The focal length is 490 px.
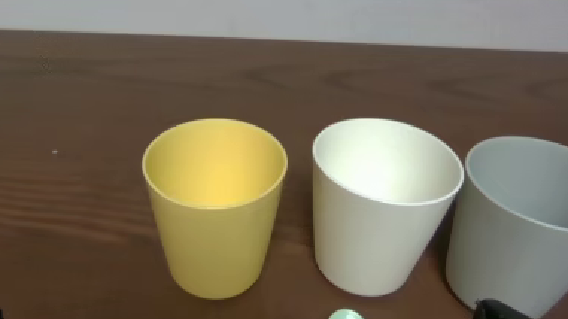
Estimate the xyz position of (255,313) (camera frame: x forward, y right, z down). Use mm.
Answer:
(274, -17, 87)

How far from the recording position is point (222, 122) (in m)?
0.278

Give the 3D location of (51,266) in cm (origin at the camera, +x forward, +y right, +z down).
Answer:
(28.8, -14.6, 6.7)

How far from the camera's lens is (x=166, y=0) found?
55.6cm

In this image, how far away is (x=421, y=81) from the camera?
1.720 feet

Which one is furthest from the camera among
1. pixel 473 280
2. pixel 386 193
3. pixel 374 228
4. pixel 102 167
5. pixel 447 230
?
pixel 102 167

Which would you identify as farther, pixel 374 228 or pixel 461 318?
pixel 461 318

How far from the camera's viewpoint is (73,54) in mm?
528

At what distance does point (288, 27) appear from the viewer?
0.578 metres

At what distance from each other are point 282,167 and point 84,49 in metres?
0.395

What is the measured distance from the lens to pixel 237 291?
0.922ft

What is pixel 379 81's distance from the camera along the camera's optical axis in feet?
1.702

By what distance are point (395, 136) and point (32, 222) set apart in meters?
0.246

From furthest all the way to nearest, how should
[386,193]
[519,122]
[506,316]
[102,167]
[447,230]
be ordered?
[519,122] > [102,167] > [447,230] > [386,193] > [506,316]

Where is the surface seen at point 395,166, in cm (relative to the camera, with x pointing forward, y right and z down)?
(30.0, 6.6, 0.4)

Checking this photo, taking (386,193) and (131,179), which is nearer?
(386,193)

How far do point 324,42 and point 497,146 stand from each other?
0.342m

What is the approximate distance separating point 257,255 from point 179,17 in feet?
1.278

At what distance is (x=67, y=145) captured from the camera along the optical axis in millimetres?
391

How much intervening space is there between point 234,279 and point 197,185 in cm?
6.3

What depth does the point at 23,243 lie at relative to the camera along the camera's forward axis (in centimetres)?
30.0

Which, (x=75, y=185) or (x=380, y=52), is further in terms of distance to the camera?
(x=380, y=52)

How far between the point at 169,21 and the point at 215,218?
412 millimetres
